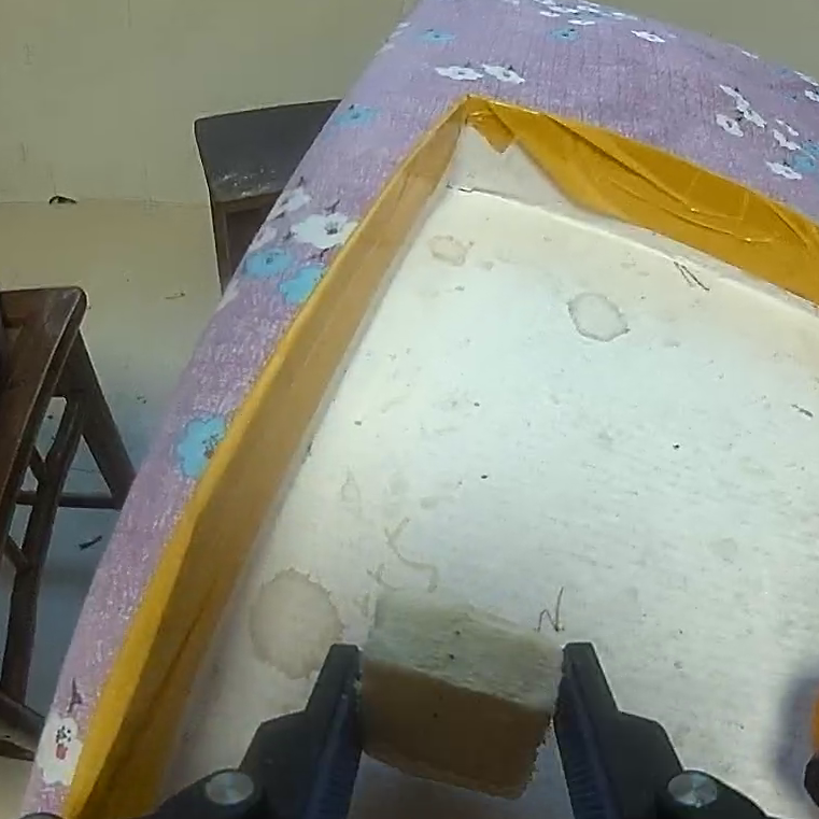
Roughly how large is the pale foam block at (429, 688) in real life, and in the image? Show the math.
Actual size ≈ 3.1 cm
Endpoints: (361, 670), (549, 722)
Size in the image = √((549 − 361)² + (722 − 670)²) = 195 px
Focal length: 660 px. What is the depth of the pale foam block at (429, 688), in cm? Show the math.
Distance = focal length × actual size / size in the image = 660 × 3.1 / 195 = 10.5 cm
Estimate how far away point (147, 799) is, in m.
0.104
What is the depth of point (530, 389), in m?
0.196
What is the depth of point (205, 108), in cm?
118.3
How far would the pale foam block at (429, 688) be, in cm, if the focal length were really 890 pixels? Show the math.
Distance = focal length × actual size / size in the image = 890 × 3.1 / 195 = 14.1 cm
